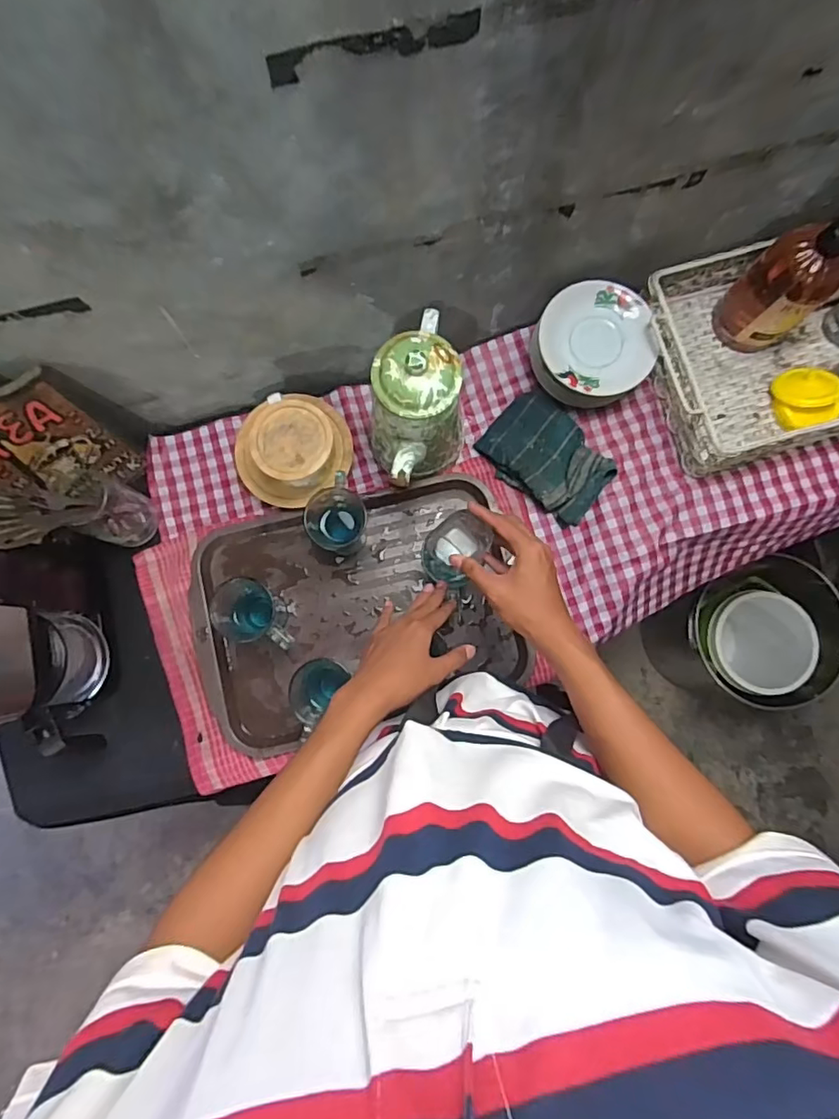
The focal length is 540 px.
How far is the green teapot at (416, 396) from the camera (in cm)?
64.7
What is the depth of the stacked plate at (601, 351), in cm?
70.6
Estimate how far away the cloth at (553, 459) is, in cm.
73.6
